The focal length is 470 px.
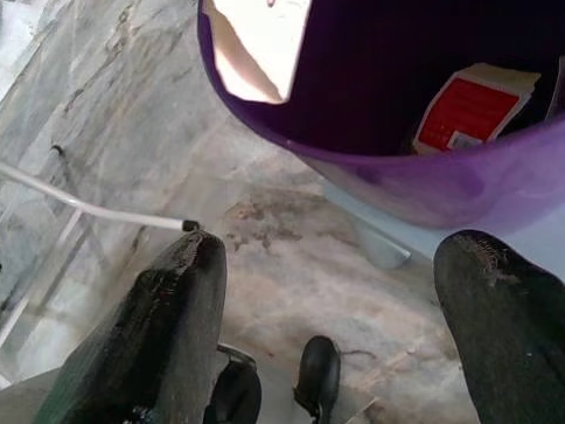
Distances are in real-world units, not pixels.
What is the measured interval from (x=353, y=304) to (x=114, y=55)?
40.41 inches

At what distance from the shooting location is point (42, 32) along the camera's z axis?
161.3cm

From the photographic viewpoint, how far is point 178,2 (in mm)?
1324

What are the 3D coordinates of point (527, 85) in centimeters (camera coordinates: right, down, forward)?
(24.5, -12.6, 47.1)

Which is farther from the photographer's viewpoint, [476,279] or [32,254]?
[32,254]

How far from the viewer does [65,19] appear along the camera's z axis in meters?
1.573

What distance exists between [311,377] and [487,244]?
730 mm

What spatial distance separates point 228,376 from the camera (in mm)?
456

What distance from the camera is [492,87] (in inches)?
19.38

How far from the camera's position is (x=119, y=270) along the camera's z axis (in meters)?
1.130

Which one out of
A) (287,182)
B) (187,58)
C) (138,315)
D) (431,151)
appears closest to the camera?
(138,315)

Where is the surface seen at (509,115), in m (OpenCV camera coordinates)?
(0.226, -0.096, 0.469)

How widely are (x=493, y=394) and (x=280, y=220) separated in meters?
0.880

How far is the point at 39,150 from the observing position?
1407mm

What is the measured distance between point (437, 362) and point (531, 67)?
461 mm

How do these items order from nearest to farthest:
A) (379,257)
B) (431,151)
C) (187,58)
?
(431,151) → (379,257) → (187,58)

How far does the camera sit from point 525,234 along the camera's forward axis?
0.474 metres

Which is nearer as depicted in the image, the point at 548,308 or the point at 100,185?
the point at 548,308

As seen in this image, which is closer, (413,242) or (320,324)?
(413,242)

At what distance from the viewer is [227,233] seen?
100.5cm

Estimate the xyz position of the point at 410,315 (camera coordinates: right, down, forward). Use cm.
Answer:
(20.9, 17.0, 77.2)

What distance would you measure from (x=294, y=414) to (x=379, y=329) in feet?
0.679
